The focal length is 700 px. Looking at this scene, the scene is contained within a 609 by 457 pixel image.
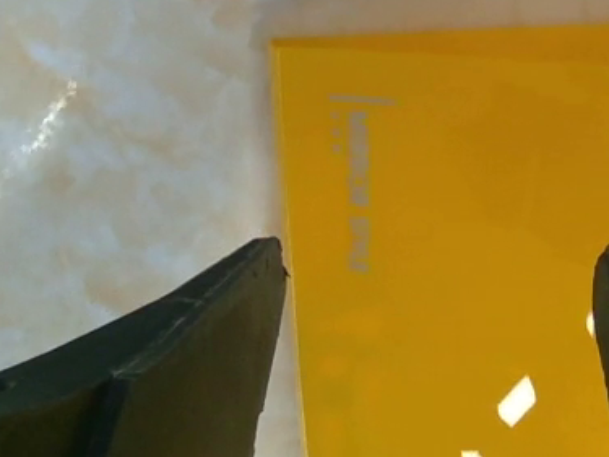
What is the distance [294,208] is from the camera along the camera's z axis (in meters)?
0.266

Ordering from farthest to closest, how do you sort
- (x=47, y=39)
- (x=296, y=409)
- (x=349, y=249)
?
(x=296, y=409)
(x=349, y=249)
(x=47, y=39)

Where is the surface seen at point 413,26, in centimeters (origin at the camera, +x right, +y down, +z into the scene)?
(3.7, -7.0, 23.7)

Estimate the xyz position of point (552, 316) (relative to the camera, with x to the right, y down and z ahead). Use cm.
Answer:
(10.7, 3.8, 29.3)

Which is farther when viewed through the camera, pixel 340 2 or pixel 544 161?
pixel 544 161

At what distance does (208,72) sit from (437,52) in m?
0.079

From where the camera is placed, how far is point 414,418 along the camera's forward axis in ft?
1.044

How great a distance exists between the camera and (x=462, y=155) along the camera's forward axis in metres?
0.260

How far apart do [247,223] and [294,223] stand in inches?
0.67

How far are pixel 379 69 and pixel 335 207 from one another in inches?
2.17

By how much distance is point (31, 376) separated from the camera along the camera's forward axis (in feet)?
0.288

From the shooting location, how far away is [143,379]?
0.088 meters

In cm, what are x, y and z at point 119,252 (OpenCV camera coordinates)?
(-6.4, 0.8, 26.4)

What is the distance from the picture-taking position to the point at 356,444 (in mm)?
326

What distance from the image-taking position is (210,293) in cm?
11.7

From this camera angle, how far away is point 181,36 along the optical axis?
0.229 m

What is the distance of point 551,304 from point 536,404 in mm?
53

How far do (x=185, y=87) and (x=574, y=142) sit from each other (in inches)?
5.71

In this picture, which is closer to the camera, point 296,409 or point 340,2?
point 340,2

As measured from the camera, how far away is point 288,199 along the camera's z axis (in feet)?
0.864

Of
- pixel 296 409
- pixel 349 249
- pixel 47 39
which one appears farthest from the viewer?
pixel 296 409

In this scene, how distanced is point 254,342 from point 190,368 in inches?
1.33
